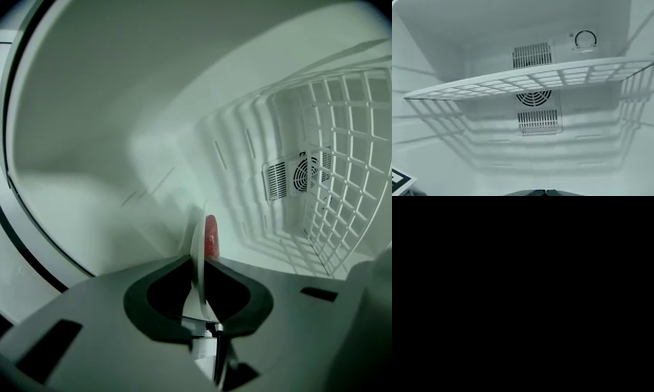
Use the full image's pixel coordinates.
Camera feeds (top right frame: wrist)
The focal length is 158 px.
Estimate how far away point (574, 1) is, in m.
0.24
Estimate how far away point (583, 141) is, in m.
0.33
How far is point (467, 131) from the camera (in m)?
0.36
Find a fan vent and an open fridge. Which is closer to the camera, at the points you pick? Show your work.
Fan vent: pixel (534, 99), depth: about 32.8 cm
Open fridge: pixel (459, 20), depth: about 24.7 cm
Depths: 24.7 < 32.8
Answer: open fridge
